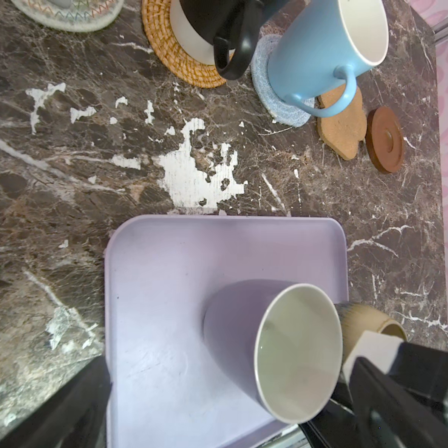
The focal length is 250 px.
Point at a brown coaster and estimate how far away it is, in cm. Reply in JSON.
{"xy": [384, 139], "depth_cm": 43.9}
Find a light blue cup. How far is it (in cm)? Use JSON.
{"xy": [333, 43], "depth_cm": 22.7}
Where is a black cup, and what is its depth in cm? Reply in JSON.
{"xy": [227, 22], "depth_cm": 20.3}
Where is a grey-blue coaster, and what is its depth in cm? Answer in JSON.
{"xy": [286, 112], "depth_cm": 32.1}
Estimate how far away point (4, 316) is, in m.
0.174
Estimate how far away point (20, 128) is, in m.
0.184
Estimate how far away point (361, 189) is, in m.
0.410
